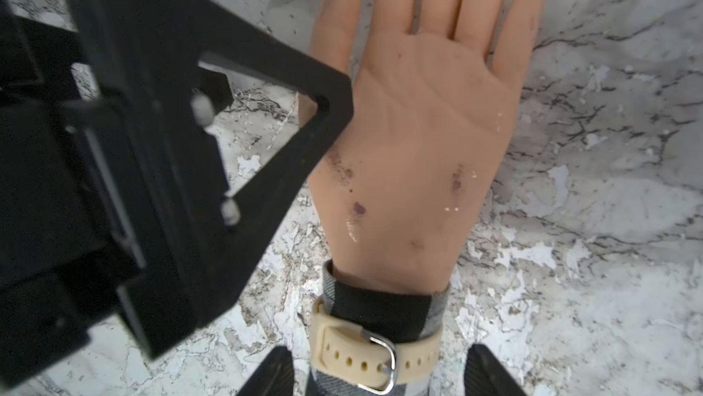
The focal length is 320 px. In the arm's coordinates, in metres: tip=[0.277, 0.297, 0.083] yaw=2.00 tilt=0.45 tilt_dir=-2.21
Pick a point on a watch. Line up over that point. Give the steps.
Watch: at (346, 353)
Where the gripper would land: (387, 326)
Offset right in the picture ≈ -0.015 m
Offset up in the picture ≈ -0.009 m
Picture right, in the arm's axes = (cos(yaw), sin(yaw)) = (cos(2.00), sin(2.00)) = (-0.416, 0.909)
Picture up, in the arm's axes = (-sin(yaw), cos(yaw)) = (-0.909, -0.416)
Move = offset right × picture right + offset up × picture up = -0.015 × (-0.416, 0.909) + (-0.009) × (-0.909, -0.416) = (0.014, -0.010) m
New position = tip + move = (0.277, 0.297) + (0.014, -0.010) = (0.291, 0.287) m
Distance to move = √(0.014² + (-0.010)²) = 0.017 m
Lined up already (within 0.02 m)? 0.017 < 0.02, so yes
